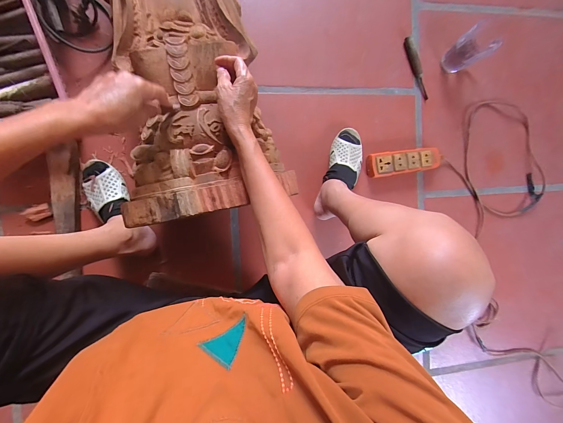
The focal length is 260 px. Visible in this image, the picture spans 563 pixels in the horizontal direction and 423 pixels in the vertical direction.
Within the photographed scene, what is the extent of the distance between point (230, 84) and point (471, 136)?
796 mm

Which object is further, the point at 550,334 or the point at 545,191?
the point at 550,334

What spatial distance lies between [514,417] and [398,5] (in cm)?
127.8

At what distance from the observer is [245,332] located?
0.29 metres

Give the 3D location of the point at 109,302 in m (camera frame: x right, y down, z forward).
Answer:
(-0.255, 0.135, 0.384)

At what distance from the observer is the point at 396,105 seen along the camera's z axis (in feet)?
2.37

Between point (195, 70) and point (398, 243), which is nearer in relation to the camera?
point (398, 243)

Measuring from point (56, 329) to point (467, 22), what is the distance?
1032 millimetres

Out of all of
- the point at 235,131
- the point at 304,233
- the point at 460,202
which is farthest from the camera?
the point at 460,202

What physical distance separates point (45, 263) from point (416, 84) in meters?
0.90

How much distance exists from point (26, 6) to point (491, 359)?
1416 millimetres

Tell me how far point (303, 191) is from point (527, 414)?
3.356 feet

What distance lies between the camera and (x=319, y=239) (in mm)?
672

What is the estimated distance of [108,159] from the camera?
0.60m

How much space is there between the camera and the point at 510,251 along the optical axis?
33.94 inches

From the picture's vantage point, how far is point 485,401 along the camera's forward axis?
2.514ft

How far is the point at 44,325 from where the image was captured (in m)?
0.31

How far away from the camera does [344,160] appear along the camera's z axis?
0.64 meters

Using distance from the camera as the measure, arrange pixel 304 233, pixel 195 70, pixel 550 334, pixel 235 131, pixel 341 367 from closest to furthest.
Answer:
pixel 341 367 → pixel 304 233 → pixel 235 131 → pixel 195 70 → pixel 550 334

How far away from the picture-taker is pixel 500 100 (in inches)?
29.97

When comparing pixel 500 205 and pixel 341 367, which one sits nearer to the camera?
pixel 341 367

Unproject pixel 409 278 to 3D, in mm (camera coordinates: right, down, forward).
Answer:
(121, 64, 244)

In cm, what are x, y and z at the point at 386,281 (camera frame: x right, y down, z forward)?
(10.7, 7.1, 26.3)
